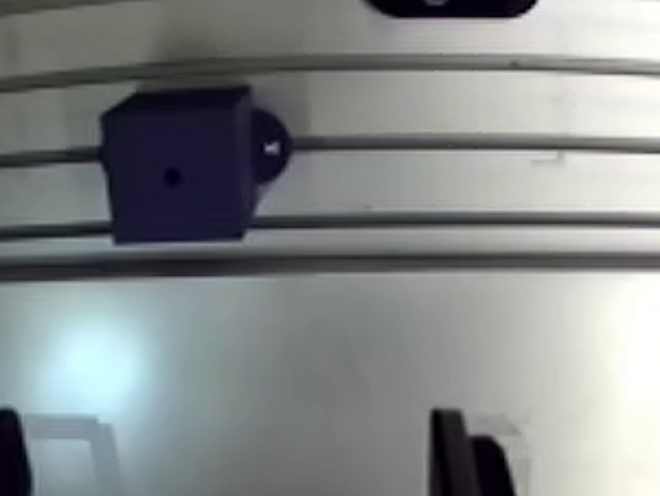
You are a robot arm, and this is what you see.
**Question:** What distance separates the spot at pixel [314, 106] from the camera? Answer in centimetres.
**Answer:** 50.6 centimeters

**Question:** Estimate the distance from the camera to the spot at pixel [16, 187]. Answer in centimetres.
**Answer:** 52.7 centimeters

**Question:** Let me know the depth of the spot at pixel [240, 102]. Answer in centimetres.
**Answer:** 45.3 centimeters

**Question:** What depth does the camera see the spot at pixel [351, 205] at? Answer in centimetres.
**Answer:** 52.6 centimeters

**Question:** From where this photo was taken, how far away is the spot at pixel [229, 479]? Answer in centimetres.
**Answer:** 58.7 centimeters

**Question:** dist the spot at pixel [314, 106] to the spot at pixel [16, 187]? Answer in centimetres.
**Answer:** 20.3 centimeters

**Question:** Estimate depth: the spot at pixel [200, 312]. Answer in centimetres.
**Answer:** 54.4 centimeters

**Question:** How far away does the spot at pixel [255, 148] sit from the point where this was shot? Answer in centimetres.
**Answer:** 50.1 centimeters

